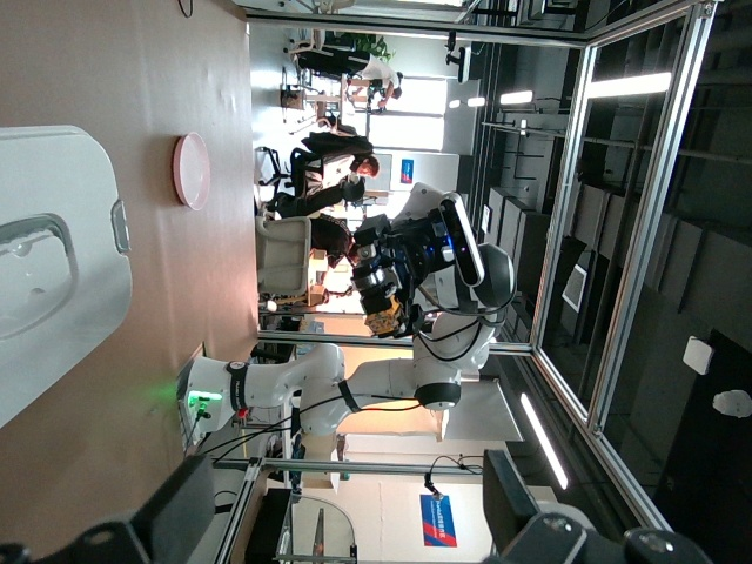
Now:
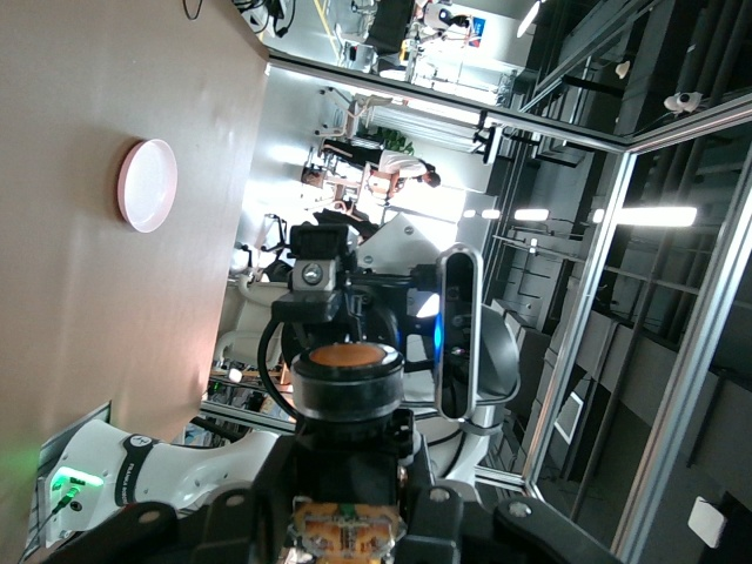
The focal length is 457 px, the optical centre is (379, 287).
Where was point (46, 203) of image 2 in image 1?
[140, 209]
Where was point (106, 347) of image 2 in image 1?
[192, 303]
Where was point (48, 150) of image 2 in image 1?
[133, 170]
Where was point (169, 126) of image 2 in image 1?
[193, 116]
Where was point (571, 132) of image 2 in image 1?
[535, 37]
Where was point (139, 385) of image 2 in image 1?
[216, 327]
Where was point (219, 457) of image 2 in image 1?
[296, 366]
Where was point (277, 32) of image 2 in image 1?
out of view
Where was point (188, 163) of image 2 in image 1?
[211, 141]
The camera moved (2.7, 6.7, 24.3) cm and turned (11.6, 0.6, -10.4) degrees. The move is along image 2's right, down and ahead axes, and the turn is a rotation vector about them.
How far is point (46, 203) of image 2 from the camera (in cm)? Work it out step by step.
In image 1: (140, 209)
Lens distortion: small
With the camera's turn undone = (140, 209) rotated by (-11.6, -0.6, 10.4) degrees = (149, 260)
Shift in x = 149 - 46 = 103 px
Pixels from centre = 149 - 379 = -230 px
Depth = (focal length · move right - pixels from centre · move ahead) / shift = (457 · 2.7 - (-230) · 24.3) / 103 = (1233.9 - (-5589)) / 103 = 6822.9 / 103 = 66.2 cm
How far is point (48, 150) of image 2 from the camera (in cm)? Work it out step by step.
In image 1: (133, 170)
Lens distortion: small
With the camera's turn undone = (133, 170) rotated by (-11.6, -0.6, 10.4) degrees = (153, 223)
Shift in x = 153 - 48 = 105 px
Pixels from centre = 153 - 379 = -226 px
Depth = (focal length · move right - pixels from centre · move ahead) / shift = (457 · 2.7 - (-226) · 24.3) / 105 = (1233.9 - (-5491.8)) / 105 = 6725.7 / 105 = 64.1 cm
